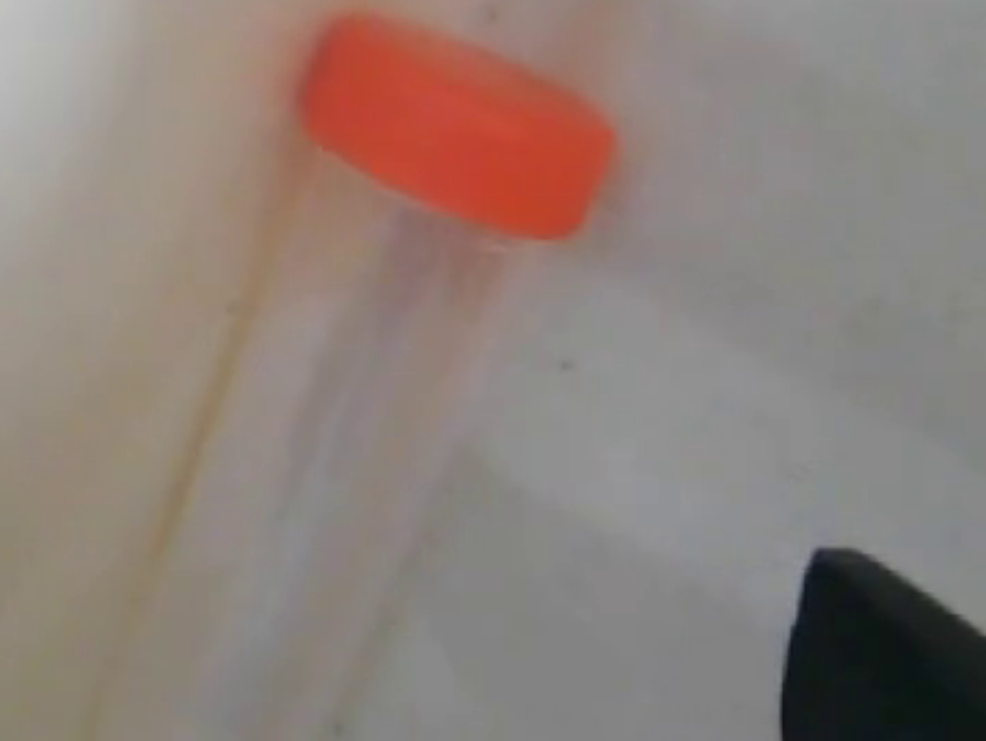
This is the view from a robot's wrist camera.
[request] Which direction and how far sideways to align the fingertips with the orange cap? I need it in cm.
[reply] right: 1.0 cm
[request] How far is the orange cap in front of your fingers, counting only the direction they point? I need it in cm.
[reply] roughly 3.4 cm
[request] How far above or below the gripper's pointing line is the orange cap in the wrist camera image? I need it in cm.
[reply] up: 4.0 cm
